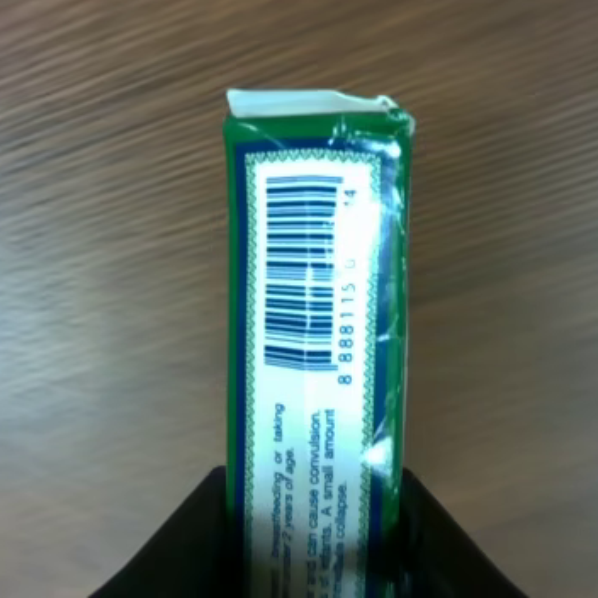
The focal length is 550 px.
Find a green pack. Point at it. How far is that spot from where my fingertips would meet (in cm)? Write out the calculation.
Where the fingertips would meet: pixel (311, 493), depth ≈ 9.5 cm
Green pack: pixel (320, 141), depth ≈ 7.0 cm
Forward = object depth - fingertip depth = 7.0 - 9.5 = -2.5 cm
Right of the fingertips ≈ 0.1 cm
Down from the fingertips ≈ -5.4 cm
Total distance = sqrt(forward^2 + right^2 + down^2) = sqrt((-2.5)^2 + 0.1^2 + (-5.4)^2) = 6.0 cm
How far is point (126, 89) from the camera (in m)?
0.116
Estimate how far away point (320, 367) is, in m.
0.071
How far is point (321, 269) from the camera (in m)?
0.070
